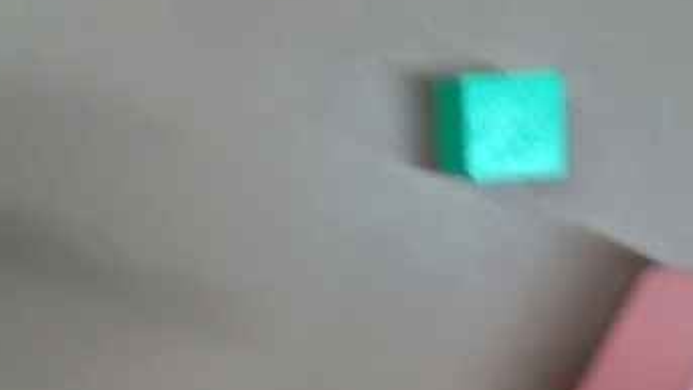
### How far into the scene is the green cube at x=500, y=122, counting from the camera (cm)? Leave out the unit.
36.5

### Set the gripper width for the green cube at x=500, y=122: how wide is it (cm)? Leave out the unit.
6.3

